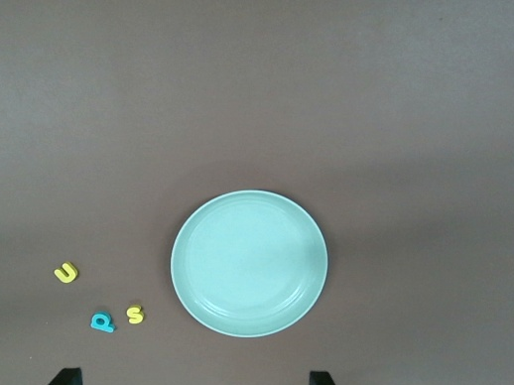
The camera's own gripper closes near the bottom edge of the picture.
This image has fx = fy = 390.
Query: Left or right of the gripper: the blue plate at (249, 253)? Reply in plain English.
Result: Horizontally, the blue plate is offset from the gripper to the right.
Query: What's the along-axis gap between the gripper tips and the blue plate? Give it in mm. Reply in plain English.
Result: To be level with the blue plate, the gripper must still advance 339 mm.
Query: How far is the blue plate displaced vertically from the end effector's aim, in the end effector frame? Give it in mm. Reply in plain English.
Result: The end-effector-frame vertical offset from the gripper line to the blue plate comes out to 3 mm up.
